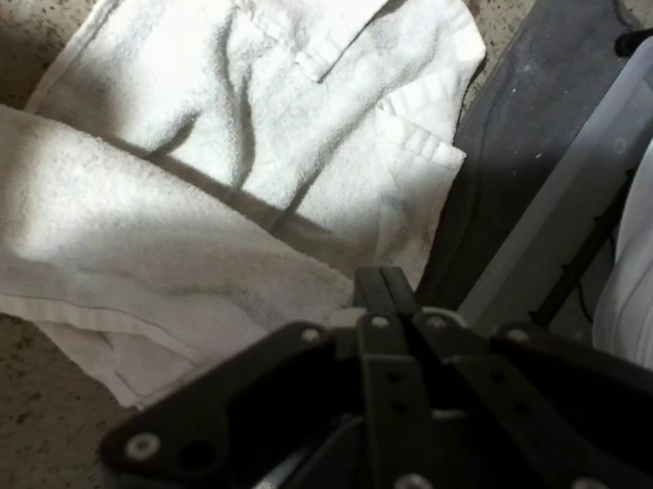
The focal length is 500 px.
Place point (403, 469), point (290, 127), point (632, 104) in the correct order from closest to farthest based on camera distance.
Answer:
point (403, 469)
point (290, 127)
point (632, 104)

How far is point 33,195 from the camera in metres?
0.226

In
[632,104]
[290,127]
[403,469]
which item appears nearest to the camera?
[403,469]

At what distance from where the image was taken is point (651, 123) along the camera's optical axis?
0.356 meters

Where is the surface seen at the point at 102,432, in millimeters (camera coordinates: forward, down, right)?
(316, 123, -147)

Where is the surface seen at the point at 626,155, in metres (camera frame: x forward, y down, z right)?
(0.349, -0.059, 0.198)

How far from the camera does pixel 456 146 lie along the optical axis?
0.350 metres

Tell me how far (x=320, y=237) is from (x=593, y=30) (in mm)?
248

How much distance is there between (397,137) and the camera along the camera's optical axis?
0.325 meters

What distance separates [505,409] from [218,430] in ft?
0.168

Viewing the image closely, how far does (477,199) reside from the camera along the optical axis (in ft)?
1.168

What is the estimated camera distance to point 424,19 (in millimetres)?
334

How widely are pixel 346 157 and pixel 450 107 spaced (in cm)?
7.7

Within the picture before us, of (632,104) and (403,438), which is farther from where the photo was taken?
(632,104)

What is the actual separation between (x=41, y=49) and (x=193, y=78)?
85 millimetres

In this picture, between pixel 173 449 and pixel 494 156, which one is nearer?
pixel 173 449

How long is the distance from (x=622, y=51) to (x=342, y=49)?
0.713ft

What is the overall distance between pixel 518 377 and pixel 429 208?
0.784 ft

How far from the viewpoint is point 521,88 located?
1.174ft

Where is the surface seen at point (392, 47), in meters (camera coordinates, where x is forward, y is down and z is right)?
(0.332, -0.129, 0.043)

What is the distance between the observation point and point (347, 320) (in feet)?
0.459

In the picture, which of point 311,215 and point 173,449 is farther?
point 311,215

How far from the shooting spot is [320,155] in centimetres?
32.0
